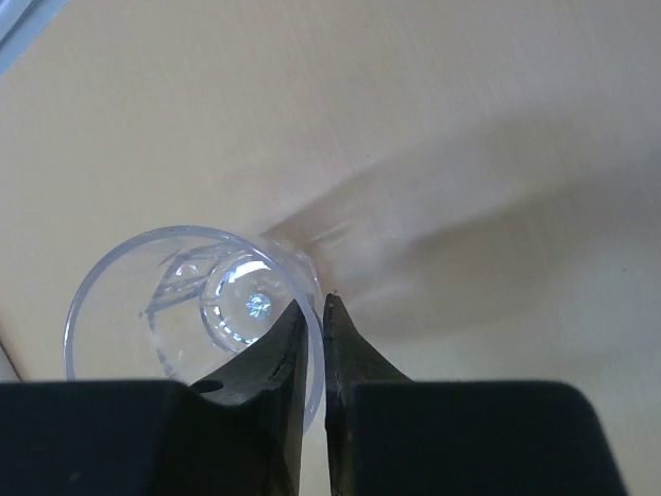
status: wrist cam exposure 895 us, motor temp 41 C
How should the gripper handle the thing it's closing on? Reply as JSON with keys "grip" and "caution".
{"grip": "pinch the wall near the rim with one finger inside and one outside", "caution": "use light force, it may crack or tip"}
What's the extra depth of pixel (58, 156) beyond pixel (436, 289) in mm? Leave out the unit.
101
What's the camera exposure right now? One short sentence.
The wrist cam exposure is 895 us.
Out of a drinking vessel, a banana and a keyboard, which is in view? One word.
Vessel
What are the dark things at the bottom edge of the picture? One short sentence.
They're the black fingers of the gripper.
